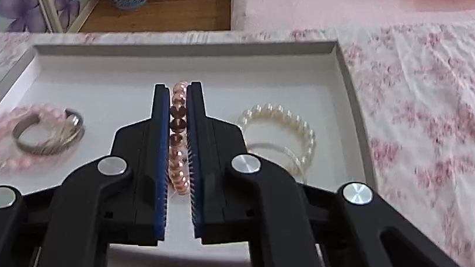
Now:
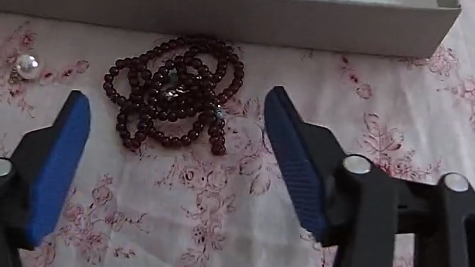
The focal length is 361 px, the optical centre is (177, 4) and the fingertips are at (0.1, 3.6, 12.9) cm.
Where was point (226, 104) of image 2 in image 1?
out of view
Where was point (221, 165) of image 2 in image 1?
out of view
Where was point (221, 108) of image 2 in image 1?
out of view
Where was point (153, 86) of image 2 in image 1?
out of view
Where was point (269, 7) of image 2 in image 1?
[243, 264]
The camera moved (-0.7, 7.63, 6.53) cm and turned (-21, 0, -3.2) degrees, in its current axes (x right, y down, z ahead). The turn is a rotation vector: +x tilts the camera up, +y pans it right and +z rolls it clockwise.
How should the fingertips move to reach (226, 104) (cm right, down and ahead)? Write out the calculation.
Same point in image 1: out of view, so can't triangulate
Depth by eye ≈ 13.8 cm
Right of the camera ≈ 1.9 cm
Down from the camera ≈ 4.0 cm
From the fingertips = (right, down, depth) - fingertips = (1.9, 4.0, 13.8) - (0.1, 3.6, 12.9) = (1.8, 0.4, 0.9) cm
Would closing now pinch that exact spot? maybe
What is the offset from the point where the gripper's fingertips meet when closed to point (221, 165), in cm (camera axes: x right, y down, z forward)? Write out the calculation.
Same point in image 1: out of view, so can't triangulate
Depth by eye ≈ 12.2 cm
Right of the camera ≈ 1.6 cm
Down from the camera ≈ 5.9 cm
From the fingertips = (right, down, depth) - fingertips = (1.6, 5.9, 12.2) - (0.1, 3.6, 12.9) = (1.5, 2.3, -0.7) cm
Would closing now pinch that exact spot? no
